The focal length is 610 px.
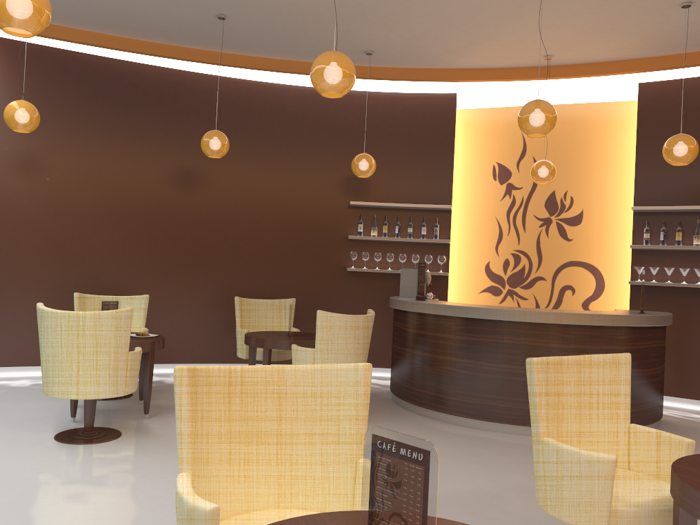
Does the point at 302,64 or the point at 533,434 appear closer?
the point at 533,434

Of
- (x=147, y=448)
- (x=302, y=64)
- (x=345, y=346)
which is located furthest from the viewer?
(x=302, y=64)

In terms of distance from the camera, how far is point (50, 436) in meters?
4.65

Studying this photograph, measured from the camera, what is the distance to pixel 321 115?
8173mm

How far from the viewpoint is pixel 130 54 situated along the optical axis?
7.46m

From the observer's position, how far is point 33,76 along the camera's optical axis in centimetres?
700

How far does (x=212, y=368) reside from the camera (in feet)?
7.17

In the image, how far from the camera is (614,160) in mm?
8132

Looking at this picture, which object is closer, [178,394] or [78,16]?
[178,394]

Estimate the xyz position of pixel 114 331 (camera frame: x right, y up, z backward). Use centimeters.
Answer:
(-171, -50, -444)

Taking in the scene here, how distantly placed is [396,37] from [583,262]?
3.89m

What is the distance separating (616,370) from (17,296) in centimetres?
642

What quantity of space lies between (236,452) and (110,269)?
5.75 meters

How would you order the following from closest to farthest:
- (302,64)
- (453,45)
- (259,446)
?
(259,446) < (453,45) < (302,64)

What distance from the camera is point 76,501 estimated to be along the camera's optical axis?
3.43 m

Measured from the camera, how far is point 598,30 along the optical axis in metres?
6.37

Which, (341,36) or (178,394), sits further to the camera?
(341,36)

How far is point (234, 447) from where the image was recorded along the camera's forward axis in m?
2.22

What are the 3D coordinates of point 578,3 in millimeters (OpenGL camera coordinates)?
(2162, 2450, -5794)

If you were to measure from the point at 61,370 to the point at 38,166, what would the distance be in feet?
11.8

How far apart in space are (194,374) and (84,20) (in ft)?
20.0

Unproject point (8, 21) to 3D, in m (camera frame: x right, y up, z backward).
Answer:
(-1.70, 1.20, -3.04)

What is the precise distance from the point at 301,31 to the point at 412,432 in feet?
14.6
